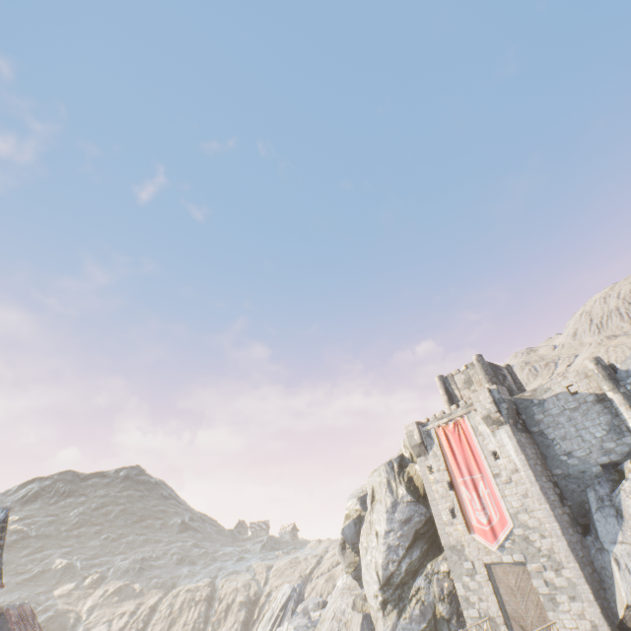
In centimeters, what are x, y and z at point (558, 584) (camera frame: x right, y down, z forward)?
(1458, 1611, 1892)

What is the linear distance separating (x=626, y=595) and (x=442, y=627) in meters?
14.1

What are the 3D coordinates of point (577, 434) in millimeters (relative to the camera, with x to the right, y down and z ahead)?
(18512, 8402, 22312)

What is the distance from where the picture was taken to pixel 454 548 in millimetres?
24250

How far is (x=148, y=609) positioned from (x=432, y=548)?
54.3m

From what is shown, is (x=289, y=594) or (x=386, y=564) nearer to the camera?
(x=386, y=564)

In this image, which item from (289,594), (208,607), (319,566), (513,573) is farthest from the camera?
(319,566)

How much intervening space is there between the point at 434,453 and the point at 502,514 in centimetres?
639

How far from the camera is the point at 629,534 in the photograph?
17.8m

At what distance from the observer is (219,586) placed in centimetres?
6088

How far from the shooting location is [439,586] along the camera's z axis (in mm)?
25438

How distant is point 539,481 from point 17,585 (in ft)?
296

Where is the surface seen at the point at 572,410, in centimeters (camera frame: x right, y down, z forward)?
(1862, 690, 2288)

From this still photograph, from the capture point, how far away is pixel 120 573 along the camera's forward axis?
6538 centimetres

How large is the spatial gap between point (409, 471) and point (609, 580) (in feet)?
52.4

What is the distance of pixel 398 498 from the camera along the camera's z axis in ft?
98.5

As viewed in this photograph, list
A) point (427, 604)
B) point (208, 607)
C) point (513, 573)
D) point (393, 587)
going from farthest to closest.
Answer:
point (208, 607)
point (393, 587)
point (427, 604)
point (513, 573)

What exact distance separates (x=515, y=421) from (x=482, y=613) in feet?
43.2

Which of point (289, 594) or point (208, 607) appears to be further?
point (208, 607)

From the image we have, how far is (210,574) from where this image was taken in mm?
67500

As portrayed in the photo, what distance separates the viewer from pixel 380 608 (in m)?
27.2

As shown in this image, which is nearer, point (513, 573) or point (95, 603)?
point (513, 573)

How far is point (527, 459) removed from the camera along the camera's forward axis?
2202 cm
